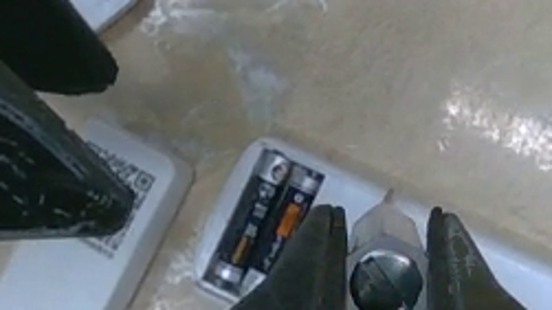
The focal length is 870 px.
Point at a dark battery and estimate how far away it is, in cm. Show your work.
Location: (260, 194)
Edges: (223, 286), (278, 152)
Span in pixels = √((278 - 223)² + (286 - 152)²) = 145 px
True span ≈ 4.5 cm
Distance from the camera = focal length × true span / span in pixels = 870 × 4.5 / 145 = 27.0 cm
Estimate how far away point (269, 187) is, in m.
0.269
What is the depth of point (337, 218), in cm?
14.4
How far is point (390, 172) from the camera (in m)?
0.279
